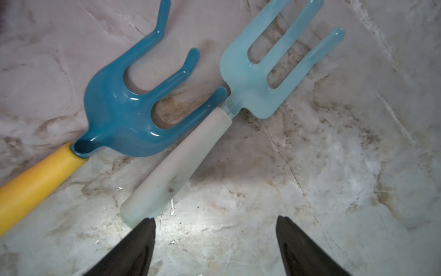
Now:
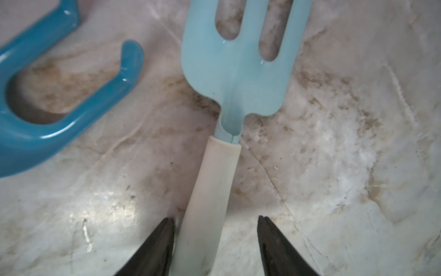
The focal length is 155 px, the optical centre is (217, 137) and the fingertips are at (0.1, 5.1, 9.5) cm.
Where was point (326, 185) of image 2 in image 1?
[339, 186]
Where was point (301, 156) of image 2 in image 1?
[317, 160]
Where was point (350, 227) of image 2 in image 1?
[364, 226]
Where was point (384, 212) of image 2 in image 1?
[396, 216]
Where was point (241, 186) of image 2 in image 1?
[272, 179]
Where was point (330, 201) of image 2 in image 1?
[344, 200]
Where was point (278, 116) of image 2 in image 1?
[298, 130]
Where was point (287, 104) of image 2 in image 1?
[305, 122]
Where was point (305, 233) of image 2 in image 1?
[324, 225]
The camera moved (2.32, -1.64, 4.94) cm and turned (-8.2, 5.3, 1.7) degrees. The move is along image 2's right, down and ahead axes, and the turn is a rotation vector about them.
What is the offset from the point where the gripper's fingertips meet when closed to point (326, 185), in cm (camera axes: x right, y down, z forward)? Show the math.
Match in image 1: (339, 186)
Lens distortion: small
Corrected for the turn = (339, 186) rotated by (8.2, -5.3, -1.7) degrees = (315, 157)
Parallax in y = 157 - 185 = -28 px
Pixels from centre = 157 - 137 = 20 px
Depth = (focal length * move down - pixels from centre * move ahead) / parallax = (155 * (-1.64) - 20 * 4.94) / (-28) = (-254.2 - 98.8) / (-28) = -353 / (-28) = 12.6 cm
Right of the camera: about 8.9 cm
Down from the camera: about 3.7 cm
Offset = (right, down, depth) - fingertips = (8.9, 3.7, 12.6) - (0.1, 5.1, 9.5) = (8.8, -1.4, 3.1) cm
Is that point where the fingertips would close? no
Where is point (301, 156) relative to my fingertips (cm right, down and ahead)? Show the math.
Match in image 1: (317, 160)
Lens distortion: small
Corrected for the turn = (317, 160) rotated by (8.2, -5.3, -1.7) degrees = (297, 134)
Parallax in y = 134 - 156 = -22 px
Pixels from centre = 134 - 137 = -3 px
Depth = (focal length * move down - pixels from centre * move ahead) / parallax = (155 * (-1.64) - (-3) * 4.94) / (-22) = (-254.2 - (-14.82)) / (-22) = -239.38 / (-22) = 10.9 cm
Right of the camera = (x - centre x) * depth / focal length = (301 - 217) * 10.9 / 155 = 5.9 cm
Down from the camera = (y - centre y) * depth / focal length = (156 - 137) * 10.9 / 155 = 1.3 cm
Offset = (right, down, depth) - fingertips = (5.9, 1.3, 10.9) - (0.1, 5.1, 9.5) = (5.8, -3.8, 1.4) cm
Is that point where the fingertips would close? no
